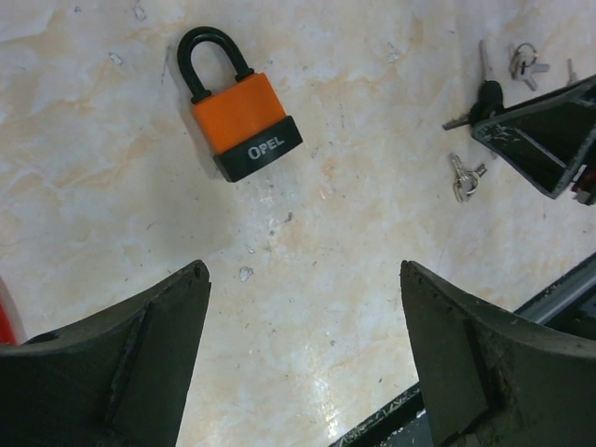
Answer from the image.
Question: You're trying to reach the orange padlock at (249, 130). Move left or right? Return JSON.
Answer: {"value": "left"}

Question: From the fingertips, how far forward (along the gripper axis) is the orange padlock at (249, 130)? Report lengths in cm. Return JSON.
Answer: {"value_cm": 7.0}

